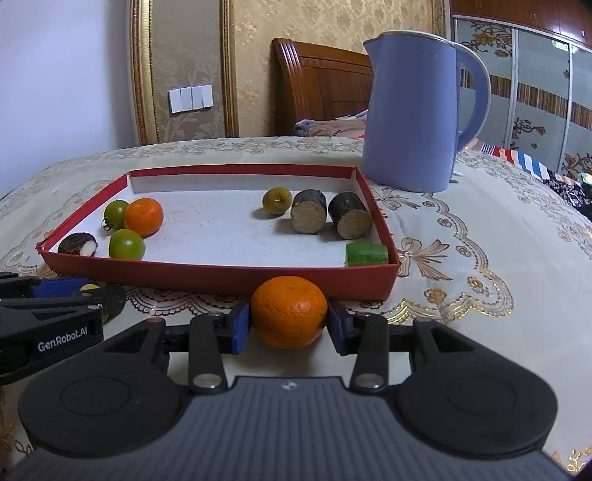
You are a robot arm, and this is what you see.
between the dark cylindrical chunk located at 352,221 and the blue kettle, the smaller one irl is the dark cylindrical chunk.
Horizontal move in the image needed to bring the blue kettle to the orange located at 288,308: left.
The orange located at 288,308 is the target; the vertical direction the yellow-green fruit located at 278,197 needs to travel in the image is down.
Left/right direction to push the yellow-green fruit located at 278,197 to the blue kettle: right.
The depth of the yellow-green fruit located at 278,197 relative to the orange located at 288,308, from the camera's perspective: farther.
